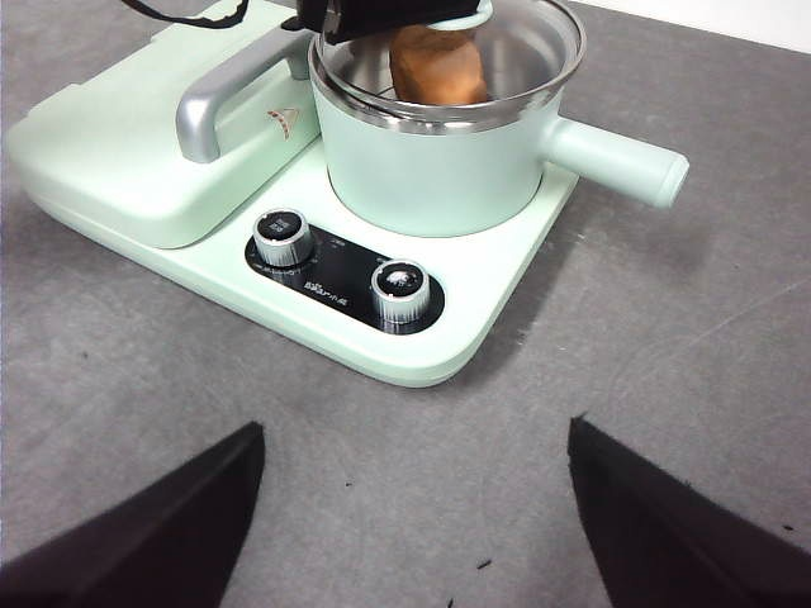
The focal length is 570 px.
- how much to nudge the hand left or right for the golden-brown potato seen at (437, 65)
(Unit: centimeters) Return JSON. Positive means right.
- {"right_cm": 1.3}
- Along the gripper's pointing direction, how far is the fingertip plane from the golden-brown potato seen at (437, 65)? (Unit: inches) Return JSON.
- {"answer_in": 10.6}
